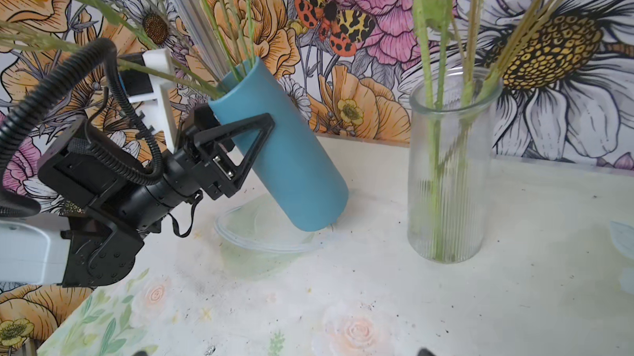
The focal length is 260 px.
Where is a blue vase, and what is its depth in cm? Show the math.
Location: (298, 173)
Edges: (230, 74), (333, 222)
Size in the image = sqrt((333 - 230)^2 + (222 - 74)^2) = 180 px
True size: about 22.0 cm
Depth = focal length * true size / size in the image = 260 * 22.0 / 180 = 31.8 cm
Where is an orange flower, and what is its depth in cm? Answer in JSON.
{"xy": [360, 111], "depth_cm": 54.0}
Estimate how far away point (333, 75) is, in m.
0.524
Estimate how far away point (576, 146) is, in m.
0.356
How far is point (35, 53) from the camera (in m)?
0.464
